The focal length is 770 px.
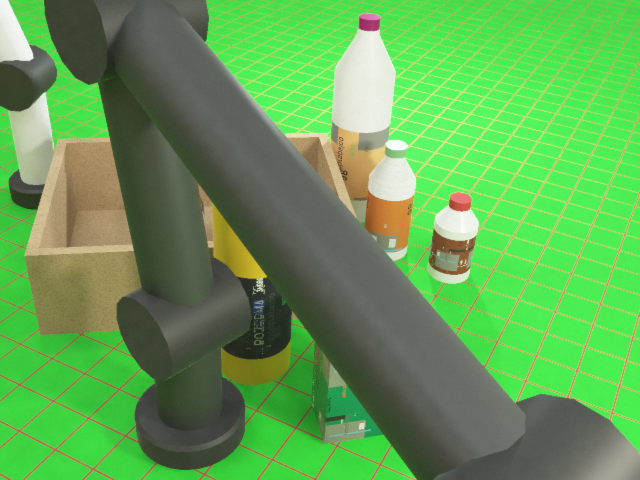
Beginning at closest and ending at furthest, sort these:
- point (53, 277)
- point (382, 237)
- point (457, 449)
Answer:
point (457, 449) < point (53, 277) < point (382, 237)

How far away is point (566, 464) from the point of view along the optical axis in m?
0.368

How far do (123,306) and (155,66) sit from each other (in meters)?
0.266

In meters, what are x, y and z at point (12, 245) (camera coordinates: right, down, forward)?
(-0.443, 0.008, 1.106)

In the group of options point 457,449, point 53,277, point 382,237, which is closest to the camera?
point 457,449

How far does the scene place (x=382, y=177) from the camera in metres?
1.056

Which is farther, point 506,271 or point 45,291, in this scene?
point 506,271

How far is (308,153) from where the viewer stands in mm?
1188

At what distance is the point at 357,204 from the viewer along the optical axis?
3.880 ft

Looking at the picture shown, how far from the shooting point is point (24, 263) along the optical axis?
1071mm

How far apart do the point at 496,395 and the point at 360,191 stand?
2.573ft

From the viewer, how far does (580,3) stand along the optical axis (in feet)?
7.428

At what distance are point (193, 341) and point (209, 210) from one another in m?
0.521

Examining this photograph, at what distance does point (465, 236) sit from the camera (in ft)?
3.403

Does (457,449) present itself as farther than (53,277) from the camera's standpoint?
No

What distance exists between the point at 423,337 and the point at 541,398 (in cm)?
7.2

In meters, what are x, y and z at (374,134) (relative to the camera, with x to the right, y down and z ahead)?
(0.080, -0.154, 1.120)

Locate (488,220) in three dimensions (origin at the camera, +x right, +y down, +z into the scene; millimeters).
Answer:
(269, -31, 1225)

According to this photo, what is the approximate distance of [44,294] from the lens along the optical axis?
3.008 feet

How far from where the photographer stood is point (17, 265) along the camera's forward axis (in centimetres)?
106.6

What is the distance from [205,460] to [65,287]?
0.932 feet

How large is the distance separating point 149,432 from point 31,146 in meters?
0.557
